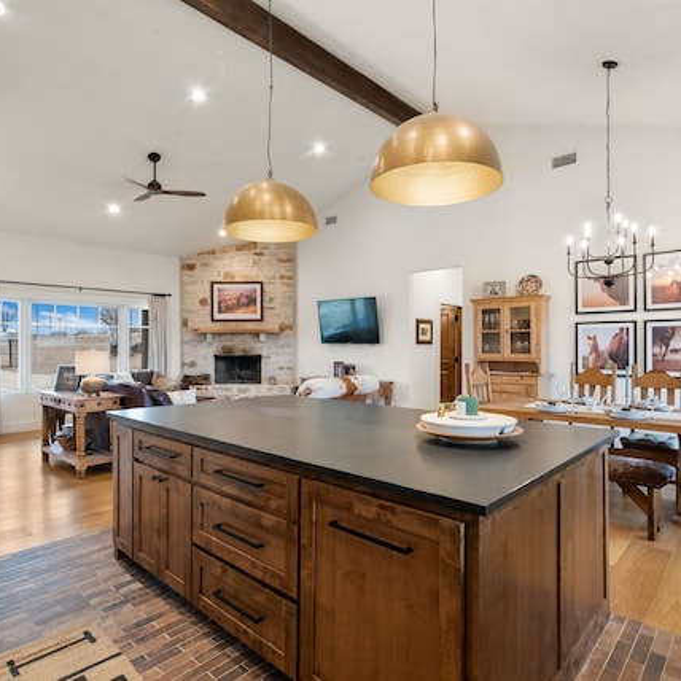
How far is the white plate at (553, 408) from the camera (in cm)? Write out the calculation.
Edges: (534, 407), (572, 408)
Real size ≈ 28.5 cm
Size in the image = √((572 − 534)² + (408 − 407)²) = 38 px
Focal length ≈ 480 px
Depth = focal length × real size ÷ size in the image = 480 × 28.5 ÷ 38 = 360.0 cm
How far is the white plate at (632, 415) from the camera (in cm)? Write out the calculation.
Edges: (609, 413), (650, 417)
Real size ≈ 29.2 cm
Size in the image = √((650 − 609)² + (417 − 413)²) = 41 px
Depth = focal length × real size ÷ size in the image = 480 × 29.2 ÷ 41 = 341.9 cm
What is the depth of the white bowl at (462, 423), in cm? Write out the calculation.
Edges: (419, 424), (517, 425)
Real size ≈ 35.6 cm
Size in the image = √((517 − 419)² + (425 − 424)²) = 98 px
Depth = focal length × real size ÷ size in the image = 480 × 35.6 ÷ 98 = 174.4 cm
